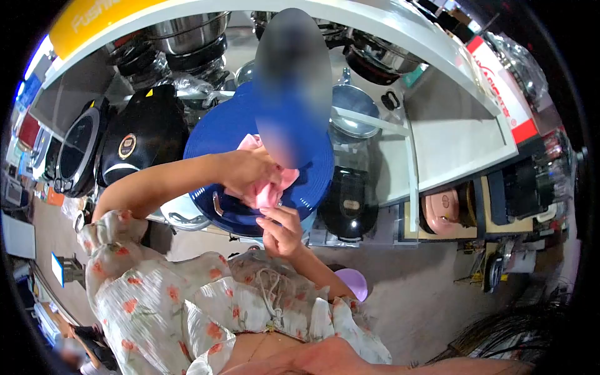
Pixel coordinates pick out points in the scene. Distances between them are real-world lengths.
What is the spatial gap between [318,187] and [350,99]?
754mm

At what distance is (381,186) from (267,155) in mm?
740

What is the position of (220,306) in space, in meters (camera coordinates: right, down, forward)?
(-0.081, 0.116, 0.166)

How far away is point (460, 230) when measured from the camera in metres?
0.970

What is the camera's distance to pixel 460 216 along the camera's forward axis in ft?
2.713

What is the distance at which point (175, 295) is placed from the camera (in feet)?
0.516

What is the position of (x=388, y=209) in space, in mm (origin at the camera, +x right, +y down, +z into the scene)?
(514, 76, 996)

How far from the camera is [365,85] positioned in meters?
0.922

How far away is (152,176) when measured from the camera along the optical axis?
0.220 metres

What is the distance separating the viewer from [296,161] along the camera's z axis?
39.7cm

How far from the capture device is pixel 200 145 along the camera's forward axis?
381 millimetres

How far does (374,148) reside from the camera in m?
1.004

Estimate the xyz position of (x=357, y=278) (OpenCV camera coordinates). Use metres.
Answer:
(0.438, 0.597, 1.256)

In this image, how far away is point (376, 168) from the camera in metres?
0.966
